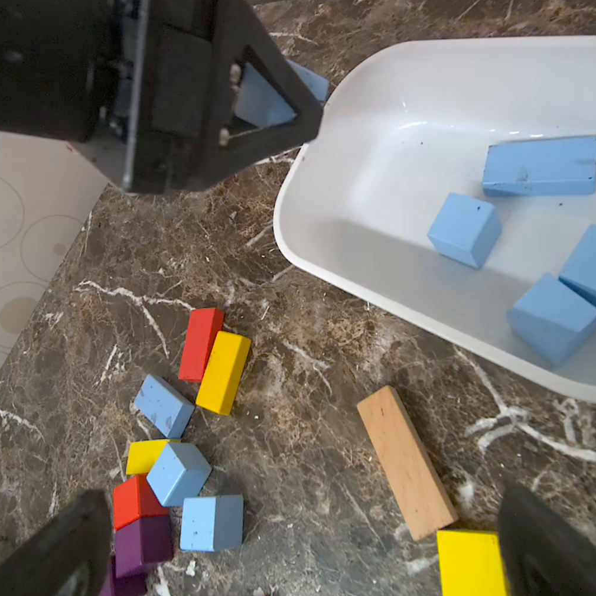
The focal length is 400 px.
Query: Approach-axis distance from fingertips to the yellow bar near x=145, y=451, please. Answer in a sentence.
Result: Measured along the approach axis, the fingertips are short of the yellow bar near x=145, y=451 by 0.179 metres.
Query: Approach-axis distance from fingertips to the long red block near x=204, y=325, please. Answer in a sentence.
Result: Measured along the approach axis, the fingertips are short of the long red block near x=204, y=325 by 0.236 metres.
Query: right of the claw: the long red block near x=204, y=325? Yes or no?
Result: no
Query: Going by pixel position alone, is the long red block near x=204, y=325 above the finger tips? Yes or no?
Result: Yes.
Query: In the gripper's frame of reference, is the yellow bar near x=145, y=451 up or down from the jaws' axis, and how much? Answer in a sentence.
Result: The up/down offset of the yellow bar near x=145, y=451 from the tool axis, in the end effector's frame, is 0.183 metres down.
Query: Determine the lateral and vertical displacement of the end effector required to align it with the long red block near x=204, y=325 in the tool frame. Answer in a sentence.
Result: The alignment correction needed for the long red block near x=204, y=325 in the gripper's own frame is 0.089 metres left and 0.101 metres down.
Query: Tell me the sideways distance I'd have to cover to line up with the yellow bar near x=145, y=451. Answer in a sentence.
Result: Compared with the fingertips, the yellow bar near x=145, y=451 sits off to the side by 0.136 metres left.
